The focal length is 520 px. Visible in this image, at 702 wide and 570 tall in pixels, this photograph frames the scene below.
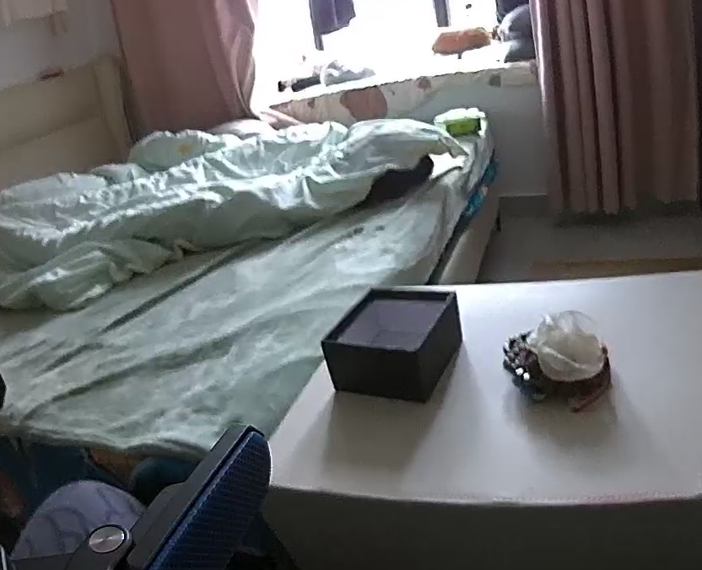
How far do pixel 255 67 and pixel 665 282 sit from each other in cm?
200.1

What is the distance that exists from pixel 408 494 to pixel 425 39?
9.169 ft

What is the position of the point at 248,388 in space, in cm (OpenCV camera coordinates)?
(-11.6, 11.1, 55.8)

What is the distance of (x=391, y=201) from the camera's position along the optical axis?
1.100 m

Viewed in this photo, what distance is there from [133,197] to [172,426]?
1.078 m

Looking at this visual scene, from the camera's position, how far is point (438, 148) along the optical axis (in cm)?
118.1

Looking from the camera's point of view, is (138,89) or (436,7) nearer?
(138,89)

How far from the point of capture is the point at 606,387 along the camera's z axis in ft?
1.336

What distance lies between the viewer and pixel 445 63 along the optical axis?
2.200 metres

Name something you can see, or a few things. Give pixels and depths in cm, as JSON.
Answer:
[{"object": "table", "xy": [479, 458], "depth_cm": 37.9}, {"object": "box", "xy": [392, 346], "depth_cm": 45.4}]

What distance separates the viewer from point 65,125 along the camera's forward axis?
225.7cm

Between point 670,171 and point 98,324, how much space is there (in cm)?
186.8

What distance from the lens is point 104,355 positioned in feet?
2.389

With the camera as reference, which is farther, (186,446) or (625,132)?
(625,132)

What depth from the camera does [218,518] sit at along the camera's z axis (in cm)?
8.9

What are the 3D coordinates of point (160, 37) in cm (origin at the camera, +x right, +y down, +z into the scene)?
(-99.3, -116.1, 221.8)

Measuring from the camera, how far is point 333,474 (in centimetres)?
40.4

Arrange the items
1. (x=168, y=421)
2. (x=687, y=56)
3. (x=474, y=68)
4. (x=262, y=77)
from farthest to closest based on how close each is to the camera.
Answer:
(x=262, y=77) > (x=474, y=68) > (x=687, y=56) > (x=168, y=421)
